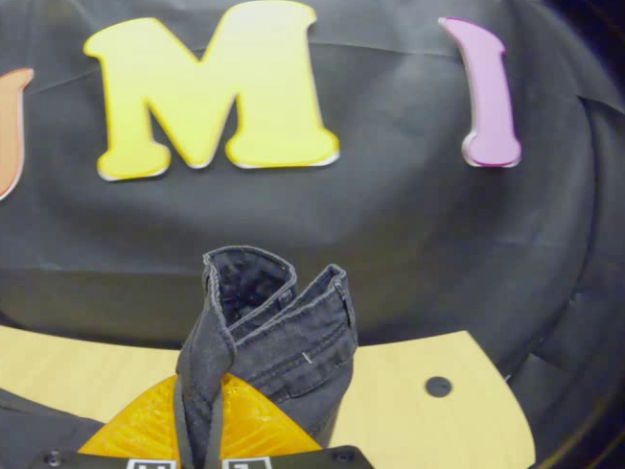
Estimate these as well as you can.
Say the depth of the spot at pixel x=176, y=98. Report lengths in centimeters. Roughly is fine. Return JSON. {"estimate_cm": 35}
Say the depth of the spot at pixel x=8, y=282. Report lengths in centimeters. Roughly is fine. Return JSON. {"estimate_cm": 37}
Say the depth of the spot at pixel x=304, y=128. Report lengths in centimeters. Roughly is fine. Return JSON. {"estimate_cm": 40}
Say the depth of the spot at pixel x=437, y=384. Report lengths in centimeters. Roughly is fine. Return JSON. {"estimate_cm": 44}
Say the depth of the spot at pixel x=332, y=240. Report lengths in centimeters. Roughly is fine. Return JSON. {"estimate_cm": 45}
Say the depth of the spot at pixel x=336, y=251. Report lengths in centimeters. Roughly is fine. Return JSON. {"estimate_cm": 46}
